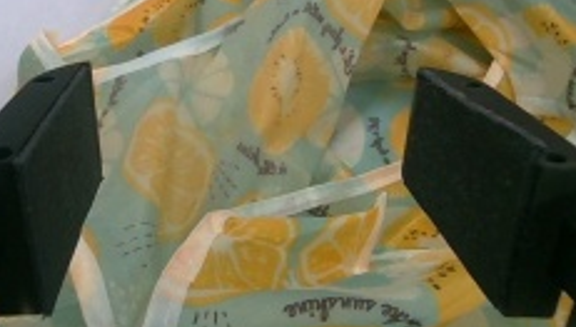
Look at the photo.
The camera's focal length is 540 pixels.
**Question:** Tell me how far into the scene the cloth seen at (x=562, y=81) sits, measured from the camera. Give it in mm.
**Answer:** About 258 millimeters.

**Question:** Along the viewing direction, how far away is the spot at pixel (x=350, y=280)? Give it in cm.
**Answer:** About 15.6 centimeters.

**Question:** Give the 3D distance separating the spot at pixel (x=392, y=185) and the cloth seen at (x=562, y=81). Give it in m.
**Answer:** About 0.102 meters.

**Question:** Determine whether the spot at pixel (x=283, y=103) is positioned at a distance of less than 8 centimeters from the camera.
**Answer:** No.

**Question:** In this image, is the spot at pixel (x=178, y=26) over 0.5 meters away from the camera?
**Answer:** No.

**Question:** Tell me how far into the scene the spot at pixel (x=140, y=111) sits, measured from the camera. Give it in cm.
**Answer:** About 19.1 centimeters.

